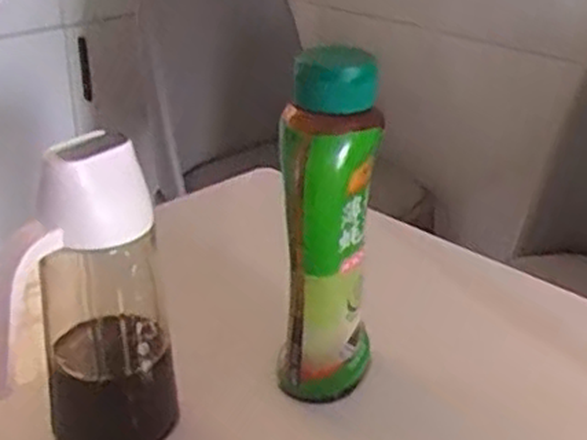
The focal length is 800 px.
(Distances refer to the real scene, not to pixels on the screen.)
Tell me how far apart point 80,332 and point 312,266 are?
6.41 inches

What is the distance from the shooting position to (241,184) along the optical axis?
2.751ft

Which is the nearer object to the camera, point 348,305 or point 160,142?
point 348,305

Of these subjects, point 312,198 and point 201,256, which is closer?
point 312,198

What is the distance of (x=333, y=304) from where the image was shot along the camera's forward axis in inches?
21.51

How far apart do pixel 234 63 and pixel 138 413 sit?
4.066 feet

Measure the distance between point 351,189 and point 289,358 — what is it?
131mm

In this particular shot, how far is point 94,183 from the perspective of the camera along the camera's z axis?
0.456 m

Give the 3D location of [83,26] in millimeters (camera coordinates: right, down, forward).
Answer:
(-459, -422, 1765)

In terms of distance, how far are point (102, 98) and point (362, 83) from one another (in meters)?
1.608

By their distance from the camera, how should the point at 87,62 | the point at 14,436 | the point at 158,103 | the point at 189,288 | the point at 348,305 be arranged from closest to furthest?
the point at 348,305, the point at 14,436, the point at 189,288, the point at 158,103, the point at 87,62

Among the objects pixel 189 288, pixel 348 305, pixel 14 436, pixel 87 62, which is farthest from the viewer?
pixel 87 62

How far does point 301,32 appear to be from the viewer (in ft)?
6.204

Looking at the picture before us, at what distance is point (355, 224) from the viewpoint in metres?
0.536

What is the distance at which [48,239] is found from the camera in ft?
1.463

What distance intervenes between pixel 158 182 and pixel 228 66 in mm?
298

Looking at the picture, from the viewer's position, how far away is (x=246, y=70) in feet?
5.675

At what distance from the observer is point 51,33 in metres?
1.622

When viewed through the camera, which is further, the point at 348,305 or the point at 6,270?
the point at 348,305

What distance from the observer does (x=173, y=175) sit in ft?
5.676

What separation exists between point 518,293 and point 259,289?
0.991ft

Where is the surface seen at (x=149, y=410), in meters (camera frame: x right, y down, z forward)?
(-0.094, 0.125, 0.527)

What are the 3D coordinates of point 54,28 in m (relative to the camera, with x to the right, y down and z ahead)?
(-0.479, -0.385, 1.622)
